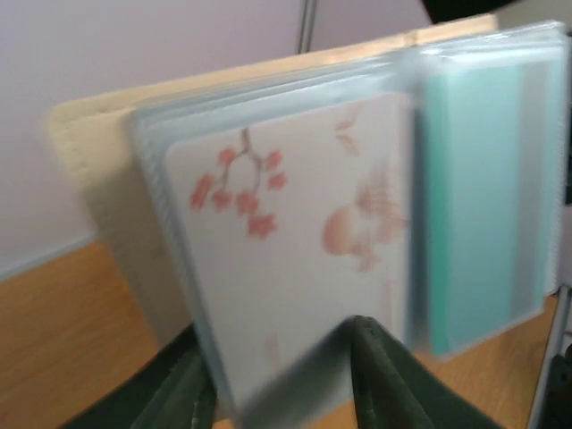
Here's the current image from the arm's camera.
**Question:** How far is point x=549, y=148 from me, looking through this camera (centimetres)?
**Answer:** 10.6

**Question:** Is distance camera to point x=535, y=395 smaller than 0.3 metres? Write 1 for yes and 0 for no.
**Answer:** 0

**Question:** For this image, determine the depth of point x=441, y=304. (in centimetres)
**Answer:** 10.4

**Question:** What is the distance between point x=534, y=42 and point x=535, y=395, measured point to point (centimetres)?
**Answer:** 58.7

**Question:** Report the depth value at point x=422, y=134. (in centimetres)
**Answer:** 8.7

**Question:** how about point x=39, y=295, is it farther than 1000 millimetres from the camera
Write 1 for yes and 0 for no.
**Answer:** 0

